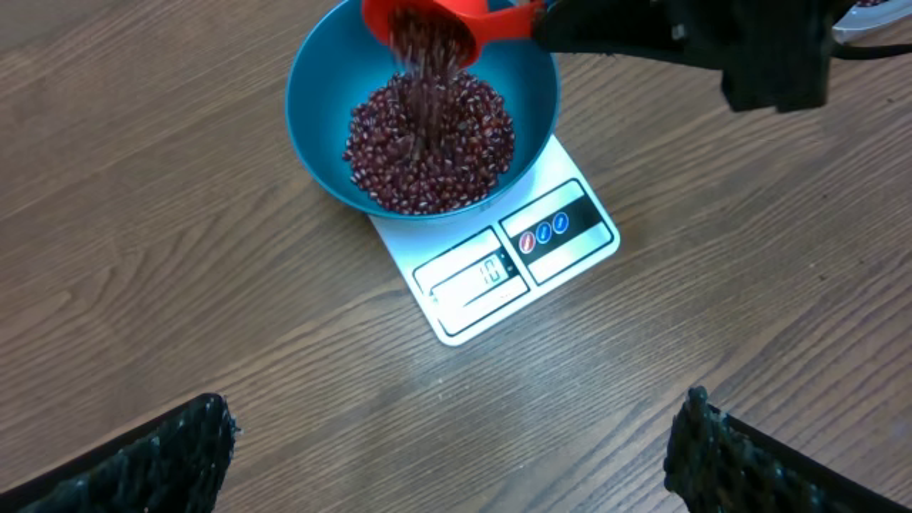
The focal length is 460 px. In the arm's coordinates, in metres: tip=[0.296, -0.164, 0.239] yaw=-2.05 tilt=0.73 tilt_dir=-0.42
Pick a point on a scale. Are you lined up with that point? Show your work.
Scale: at (482, 258)
Where the gripper would land if it went straight down: (472, 399)
Gap right in the image ≈ 0.007 m
Gap up in the image ≈ 0.099 m
Image right, in the arm's axes = (cos(yaw), sin(yaw)) = (cos(-2.05), sin(-2.05)) = (-0.461, -0.887)
Image up, in the arm's axes = (-sin(yaw), cos(yaw)) = (0.887, -0.461)
Move = gap right * image right + gap up * image up = 0.007 * (-0.461, -0.887) + 0.099 * (0.887, -0.461) = (0.085, -0.052) m
Goal = tip + move = (0.296, -0.164) + (0.085, -0.052) = (0.381, -0.216) m
Distance to move = sqrt(0.085^2 + (-0.052)^2) = 0.100 m
Lined up (within 0.02 m)? 0.100 >= 0.02, so no
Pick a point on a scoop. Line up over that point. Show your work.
Scoop: at (499, 26)
Where the gripper would land if it went straight down: (472, 399)
Gap right in the image ≈ 0.014 m
Gap up in the image ≈ 0.170 m
Image right, in the arm's axes = (cos(yaw), sin(yaw)) = (cos(-2.05), sin(-2.05)) = (-0.461, -0.887)
Image up, in the arm's axes = (-sin(yaw), cos(yaw)) = (0.887, -0.461)
Move = gap right * image right + gap up * image up = 0.014 * (-0.461, -0.887) + 0.170 * (0.887, -0.461) = (0.144, -0.091) m
Goal = tip + move = (0.296, -0.164) + (0.144, -0.091) = (0.440, -0.255) m
Distance to move = sqrt(0.144^2 + (-0.091)^2) = 0.170 m
Lined up before the move (within 0.02 m)? 0.170 >= 0.02, so no
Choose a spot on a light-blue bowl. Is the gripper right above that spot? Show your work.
Light-blue bowl: at (344, 66)
Where the gripper would land if it went straight down: (472, 399)
Gap right in the image ≈ -0.089 m
Gap up in the image ≈ 0.224 m
Image right, in the arm's axes = (cos(yaw), sin(yaw)) = (cos(-2.05), sin(-2.05)) = (-0.461, -0.887)
Image up, in the arm's axes = (-sin(yaw), cos(yaw)) = (0.887, -0.461)
Move = gap right * image right + gap up * image up = -0.089 * (-0.461, -0.887) + 0.224 * (0.887, -0.461) = (0.240, -0.024) m
Goal = tip + move = (0.296, -0.164) + (0.240, -0.024) = (0.536, -0.188) m
Distance to move = sqrt(0.240^2 + (-0.024)^2) = 0.241 m
Lined up (within 0.02 m)? 0.241 >= 0.02, so no
